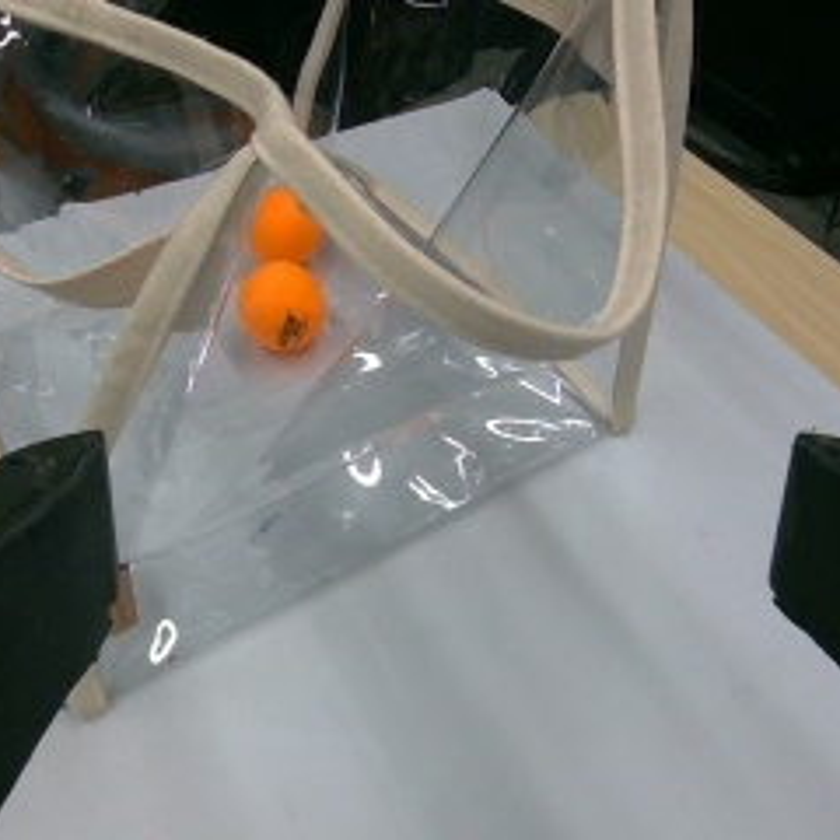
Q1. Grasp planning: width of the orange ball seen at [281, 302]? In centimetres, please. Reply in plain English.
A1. It measures about 3.8 cm.

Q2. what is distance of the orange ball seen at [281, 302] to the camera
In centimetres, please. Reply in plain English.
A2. Its depth is about 34.1 cm.

